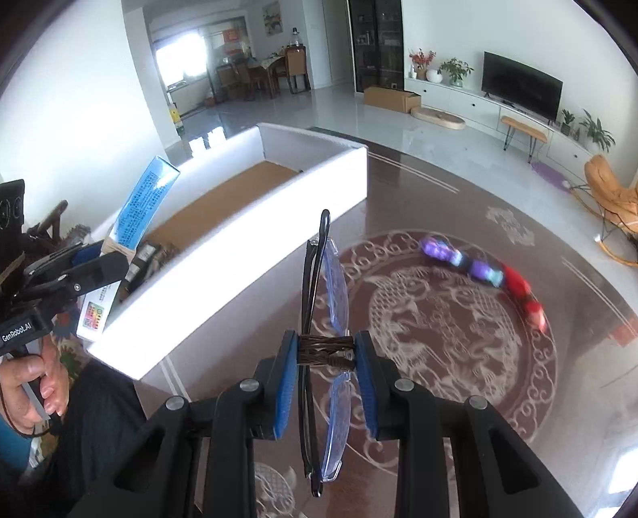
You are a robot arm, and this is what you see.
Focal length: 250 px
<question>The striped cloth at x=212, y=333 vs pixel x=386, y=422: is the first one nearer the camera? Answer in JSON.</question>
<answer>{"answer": null}</answer>
<question>Determine the distance from pixel x=272, y=96 to pixel x=464, y=146. In centimeters, please. Answer in JSON.</question>
<answer>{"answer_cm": 320.8}</answer>
